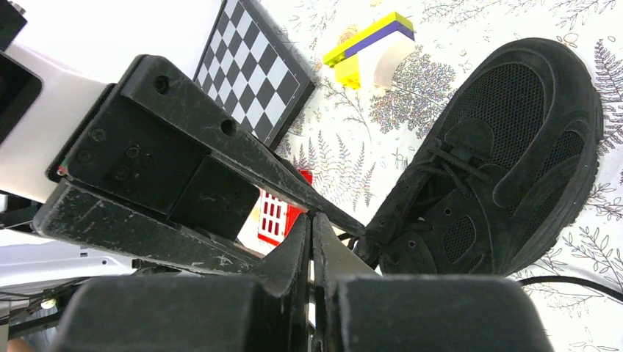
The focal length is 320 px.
Measured from the camera, the shoe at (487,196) is 0.193 metres away.
Only counting the approach direction, the black-and-white checkerboard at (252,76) is forward of the fingertip plane by 0.351 metres.
To grasp the shoe, the jaws have to slide right.
